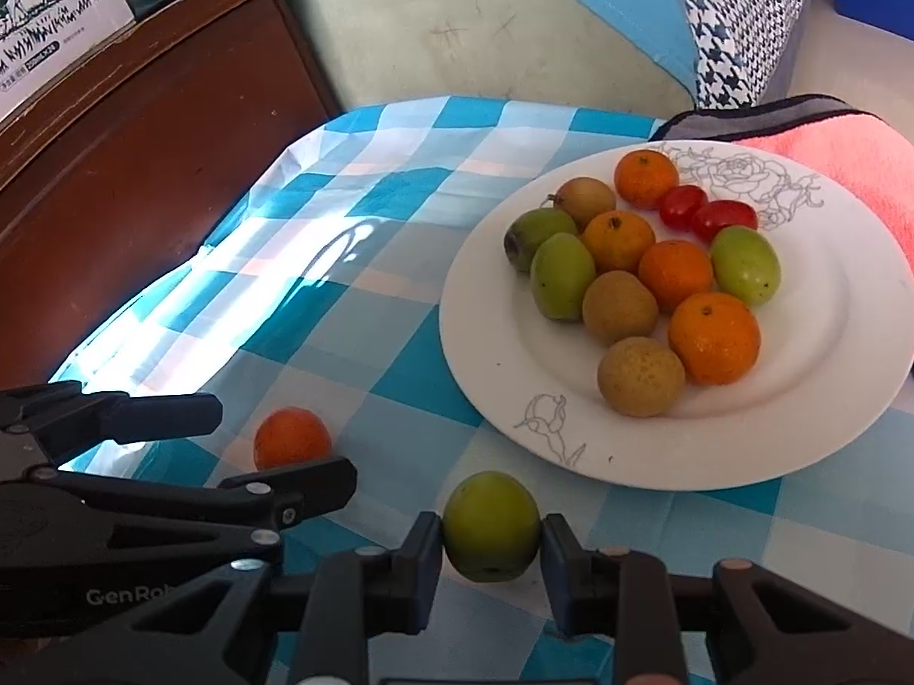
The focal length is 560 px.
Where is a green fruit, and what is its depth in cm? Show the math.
Position in the image: (492, 534)
Edges: (491, 471), (491, 582)
Size in the image = 582 - 471 = 111 px
Physical size ~ 2.8 cm
Distance = focal length * physical size / size in the image = 560 * 2.8 / 111 = 14.1 cm
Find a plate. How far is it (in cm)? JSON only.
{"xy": [835, 370], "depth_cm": 17.1}
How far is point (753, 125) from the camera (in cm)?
27.1
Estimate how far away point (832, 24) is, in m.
1.076
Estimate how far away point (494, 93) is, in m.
0.387
